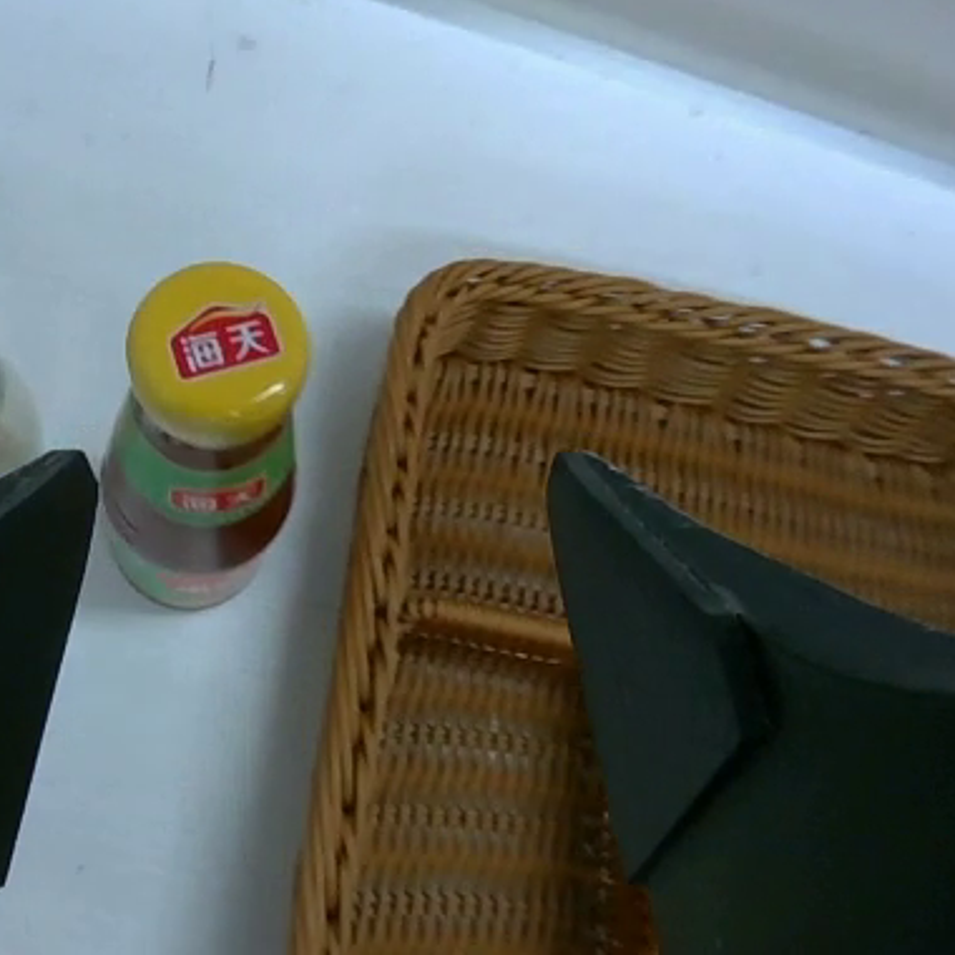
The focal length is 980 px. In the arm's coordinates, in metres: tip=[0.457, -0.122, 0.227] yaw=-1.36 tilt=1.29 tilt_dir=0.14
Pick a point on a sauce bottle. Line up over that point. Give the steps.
Sauce bottle: at (197, 478)
Spot straight below the gripper: (201, 648)
Error right in the picture ≈ -0.014 m
Error up in the picture ≈ 0.014 m
Picture right, in the arm's axes = (cos(yaw), sin(yaw)) = (cos(-1.36), sin(-1.36)) = (0.209, -0.978)
Picture up, in the arm's axes = (-sin(yaw), cos(yaw)) = (0.978, 0.209)
Move = error right × picture right + error up × picture up = -0.014 × (0.209, -0.978) + 0.014 × (0.978, 0.209) = (0.011, 0.017) m
Target = tip + move = (0.457, -0.122) + (0.011, 0.017) = (0.468, -0.105) m
Length of the move = √(0.011² + 0.017²) = 0.02025 m
Lined up already (within 0.02 m)? 0.02025 ≥ 0.02, so no
